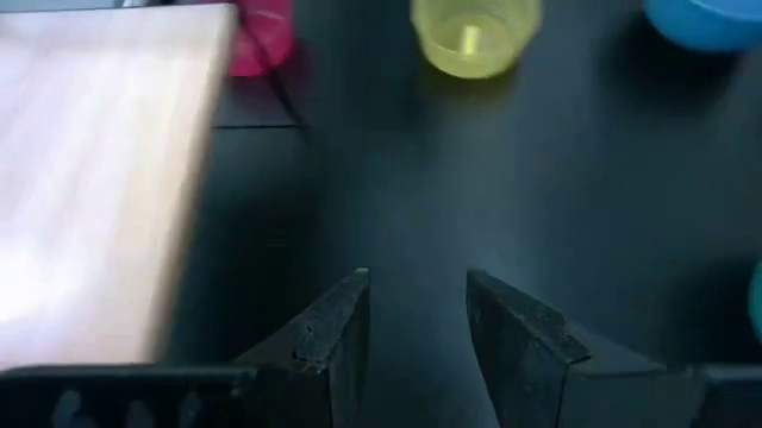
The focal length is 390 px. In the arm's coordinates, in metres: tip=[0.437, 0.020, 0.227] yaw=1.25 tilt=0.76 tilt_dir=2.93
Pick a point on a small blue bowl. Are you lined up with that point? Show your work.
Small blue bowl: at (710, 25)
Spot straight below the gripper: (427, 350)
Offset right in the image ≈ 0.263 m
Offset up in the image ≈ 0.264 m
Image right, in the arm's axes = (cos(yaw), sin(yaw)) = (cos(1.25), sin(1.25)) = (0.315, 0.949)
Image up, in the arm's axes = (-sin(yaw), cos(yaw)) = (-0.949, 0.315)
Move = offset right × image right + offset up × image up = 0.263 × (0.315, 0.949) + 0.264 × (-0.949, 0.315) = (-0.168, 0.333) m
New position = tip + move = (0.437, 0.020) + (-0.168, 0.333) = (0.269, 0.353) m
Length of the move = √((-0.168)² + 0.333²) = 0.373 m
Lined up (within 0.02 m)? 0.373 ≥ 0.02, so no
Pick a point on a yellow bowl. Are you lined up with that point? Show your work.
Yellow bowl: at (474, 31)
Spot straight below the gripper: (427, 350)
Offset right in the image ≈ 0.067 m
Offset up in the image ≈ 0.326 m
Image right, in the arm's axes = (cos(yaw), sin(yaw)) = (cos(1.25), sin(1.25)) = (0.315, 0.949)
Image up, in the arm's axes = (-sin(yaw), cos(yaw)) = (-0.949, 0.315)
Move = offset right × image right + offset up × image up = 0.067 × (0.315, 0.949) + 0.326 × (-0.949, 0.315) = (-0.288, 0.166) m
New position = tip + move = (0.437, 0.020) + (-0.288, 0.166) = (0.149, 0.186) m
Length of the move = √((-0.288)² + 0.166²) = 0.332 m
Lined up (within 0.02 m)? 0.332 ≥ 0.02, so no
